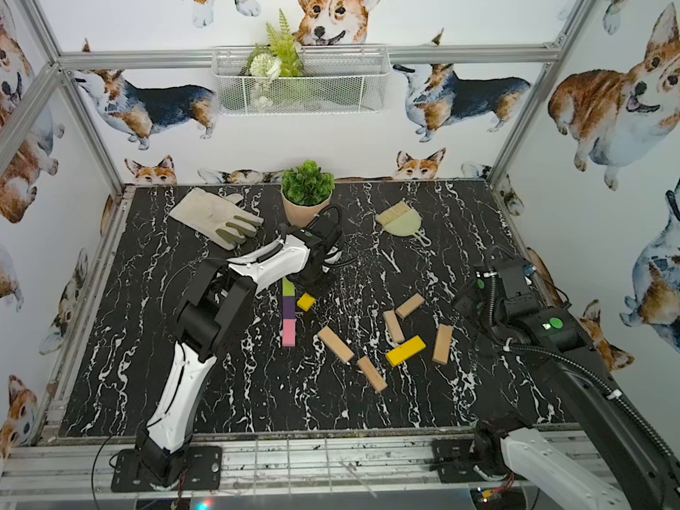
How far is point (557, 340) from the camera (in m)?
0.51
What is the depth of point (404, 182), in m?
1.26
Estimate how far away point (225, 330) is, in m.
0.56
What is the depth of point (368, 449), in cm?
78.8
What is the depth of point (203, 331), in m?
0.57
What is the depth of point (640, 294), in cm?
77.4
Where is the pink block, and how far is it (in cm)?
(289, 326), 93.3 cm
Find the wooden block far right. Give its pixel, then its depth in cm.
(442, 344), 90.3 cm
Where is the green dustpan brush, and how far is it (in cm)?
(403, 220), 114.5 cm
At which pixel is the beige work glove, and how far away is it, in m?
(217, 217), 1.155 m
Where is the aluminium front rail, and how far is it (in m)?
(284, 467), 0.764 m
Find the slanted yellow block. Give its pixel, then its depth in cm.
(413, 346), 89.6 cm
